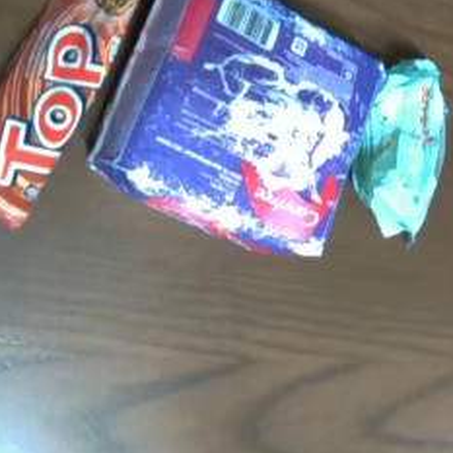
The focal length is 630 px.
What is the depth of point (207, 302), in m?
0.38
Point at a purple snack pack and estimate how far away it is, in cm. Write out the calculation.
Pixel: (236, 119)
Opposite edges: (130, 58), (352, 156)
Size in pixels = √((352 - 130)² + (156 - 58)²) = 243 px
Real size ≈ 12.8 cm
Distance = focal length · real size / size in pixels = 630 · 12.8 / 243 = 33.2 cm
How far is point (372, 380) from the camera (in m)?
0.43
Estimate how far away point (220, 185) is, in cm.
31.9
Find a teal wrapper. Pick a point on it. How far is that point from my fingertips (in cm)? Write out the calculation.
Where the fingertips would meet: at (271, 440), depth ≈ 9.5 cm
Teal wrapper: at (399, 160), depth ≈ 38.3 cm
Ahead = object depth - fingertip depth = 38.3 - 9.5 = 28.8 cm
Right of the fingertips ≈ 7.4 cm
Down from the fingertips ≈ -6.8 cm
Distance = √(ahead² + right² + down²) = √(28.8² + 7.4² + (-6.8)²) = 30.5 cm
